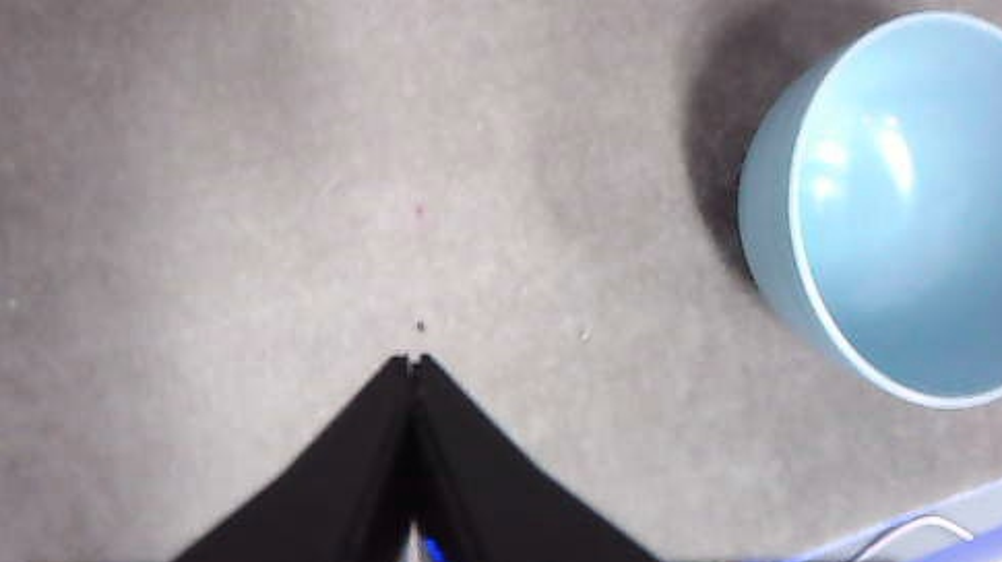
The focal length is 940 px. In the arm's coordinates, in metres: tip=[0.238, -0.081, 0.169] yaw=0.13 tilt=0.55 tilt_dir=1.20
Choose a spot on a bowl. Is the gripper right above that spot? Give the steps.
Bowl: pixel (912, 207)
Where the gripper would land: (259, 359)
Offset right in the image ≈ 0.235 m
Offset up in the image ≈ 0.051 m
Image right, in the arm's axes = (cos(yaw), sin(yaw)) = (cos(0.13), sin(0.13)) = (0.992, 0.130)
Image up, in the arm's axes = (-sin(yaw), cos(yaw)) = (-0.130, 0.992)
Move = offset right × image right + offset up × image up = 0.235 × (0.992, 0.130) + 0.051 × (-0.130, 0.992) = (0.226, 0.081) m
Target = tip + move = (0.238, -0.081) + (0.226, 0.081) = (0.464, 0.000) m
Distance to move = √(0.226² + 0.081²) = 0.240 m
Lined up (within 0.02 m)? 0.240 ≥ 0.02, so no
